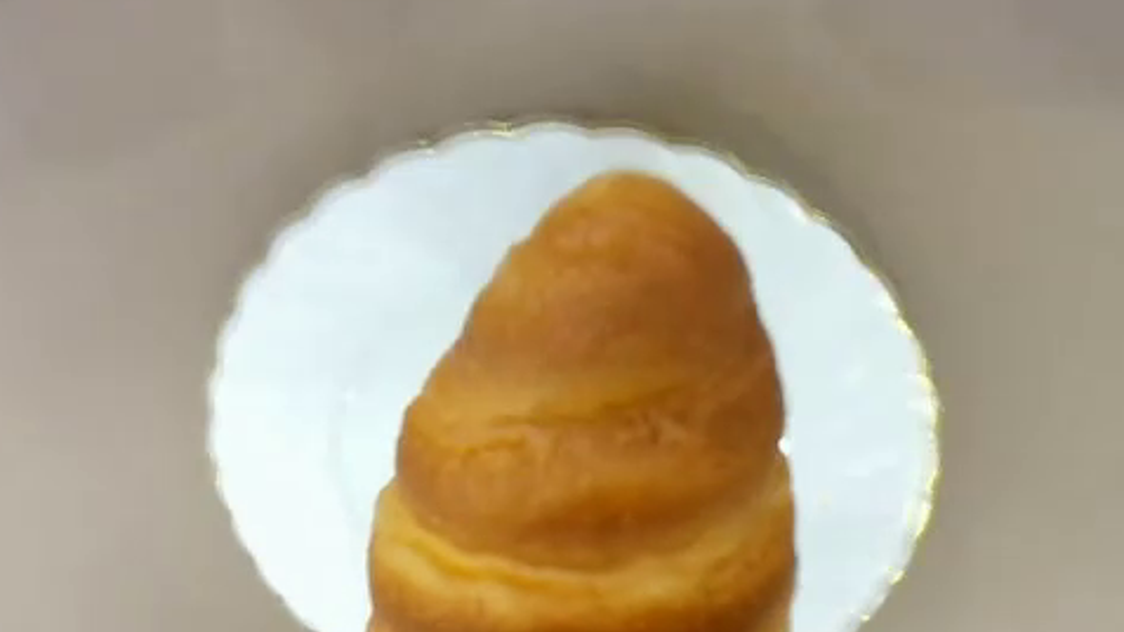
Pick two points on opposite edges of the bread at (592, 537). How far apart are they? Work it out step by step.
Real span ≈ 5.2 cm
Edges: (374, 529), (793, 546)
Apparent span = √((793 − 374)² + (546 − 529)²) = 419 px
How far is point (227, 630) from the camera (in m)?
0.33
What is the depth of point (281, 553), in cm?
28.3
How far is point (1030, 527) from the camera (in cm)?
26.0
